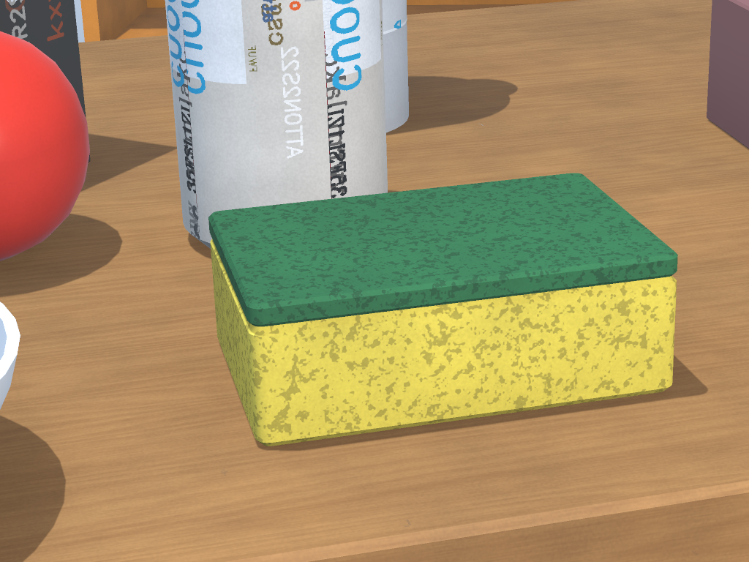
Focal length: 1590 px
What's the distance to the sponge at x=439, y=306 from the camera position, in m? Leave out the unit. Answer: 0.388
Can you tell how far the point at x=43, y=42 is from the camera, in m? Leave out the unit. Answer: 0.579
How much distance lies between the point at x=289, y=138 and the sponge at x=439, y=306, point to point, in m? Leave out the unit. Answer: 0.118
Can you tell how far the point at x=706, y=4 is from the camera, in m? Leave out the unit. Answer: 0.838
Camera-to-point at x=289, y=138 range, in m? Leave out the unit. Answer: 0.487
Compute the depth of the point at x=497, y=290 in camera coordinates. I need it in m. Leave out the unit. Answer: 0.388
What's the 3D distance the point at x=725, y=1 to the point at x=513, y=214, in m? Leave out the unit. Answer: 0.224
